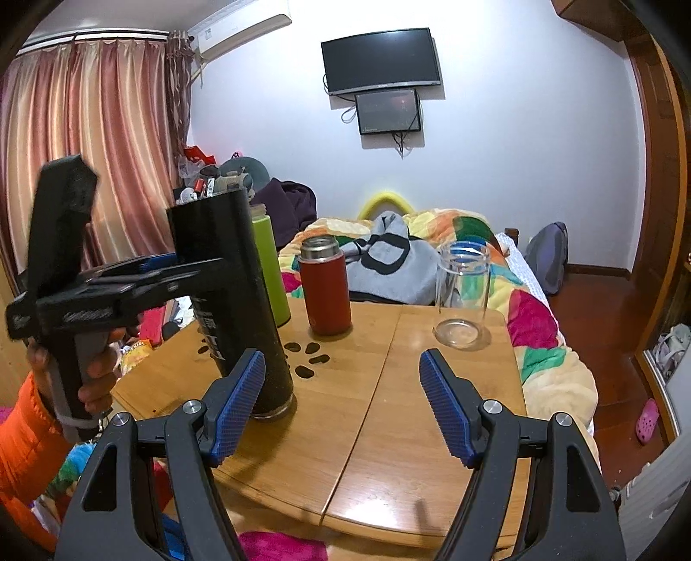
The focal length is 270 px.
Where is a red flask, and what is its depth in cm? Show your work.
Position in the image: (325, 287)
Opposite edges: (317, 235), (333, 336)
Apparent size = sqrt((333 - 317)^2 + (336 - 235)^2) = 102 px
Actual size: about 13.4 cm
Distance from the camera = focal length * actual size / apparent size = 270 * 13.4 / 102 = 35.5 cm
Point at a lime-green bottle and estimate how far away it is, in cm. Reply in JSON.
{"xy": [270, 268], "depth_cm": 36.2}
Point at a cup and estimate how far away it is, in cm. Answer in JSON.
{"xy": [233, 302], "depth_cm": 17.2}
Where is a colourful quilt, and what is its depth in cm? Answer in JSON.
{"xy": [432, 233], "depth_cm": 90.6}
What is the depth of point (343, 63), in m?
1.272
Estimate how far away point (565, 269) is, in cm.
147.4
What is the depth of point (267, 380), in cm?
20.6
